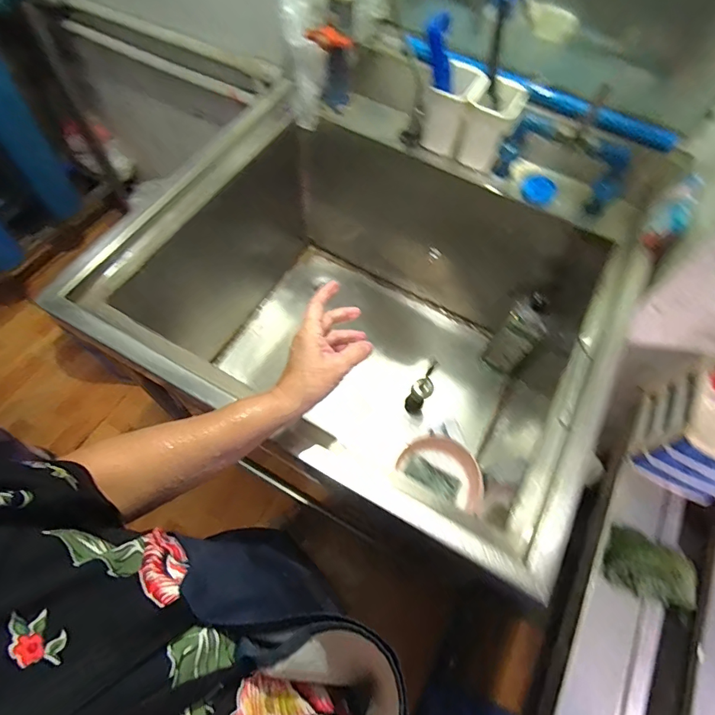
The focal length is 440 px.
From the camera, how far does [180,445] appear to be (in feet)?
1.332

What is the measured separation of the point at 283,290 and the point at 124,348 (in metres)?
0.547

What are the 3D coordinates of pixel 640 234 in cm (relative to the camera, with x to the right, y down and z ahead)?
(43.1, -18.8, 66.9)

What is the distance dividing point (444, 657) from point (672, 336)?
91.0 cm

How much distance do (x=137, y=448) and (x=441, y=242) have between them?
2.760ft

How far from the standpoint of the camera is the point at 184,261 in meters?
0.802

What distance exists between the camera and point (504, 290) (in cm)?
102.7

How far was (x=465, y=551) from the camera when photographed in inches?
18.60

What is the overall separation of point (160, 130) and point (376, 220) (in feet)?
2.828

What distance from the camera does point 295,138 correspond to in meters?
0.786

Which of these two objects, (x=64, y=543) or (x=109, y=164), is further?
(x=109, y=164)

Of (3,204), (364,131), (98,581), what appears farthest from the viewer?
(3,204)

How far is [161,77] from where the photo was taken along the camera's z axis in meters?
1.246

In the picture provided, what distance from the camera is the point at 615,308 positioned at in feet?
2.031

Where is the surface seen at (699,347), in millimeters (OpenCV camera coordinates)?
(535, -16, 686)

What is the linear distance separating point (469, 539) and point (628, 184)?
62.2cm

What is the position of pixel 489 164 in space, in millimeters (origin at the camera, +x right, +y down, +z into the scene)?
(226, -330, 753)

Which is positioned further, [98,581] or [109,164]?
[109,164]

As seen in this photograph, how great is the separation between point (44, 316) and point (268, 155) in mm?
1132

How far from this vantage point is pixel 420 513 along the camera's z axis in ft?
1.624

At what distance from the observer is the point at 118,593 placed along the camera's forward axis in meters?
0.218

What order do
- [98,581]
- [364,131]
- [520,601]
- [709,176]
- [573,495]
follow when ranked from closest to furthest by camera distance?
[98,581] < [573,495] < [709,176] < [364,131] < [520,601]

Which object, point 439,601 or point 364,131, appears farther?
point 439,601
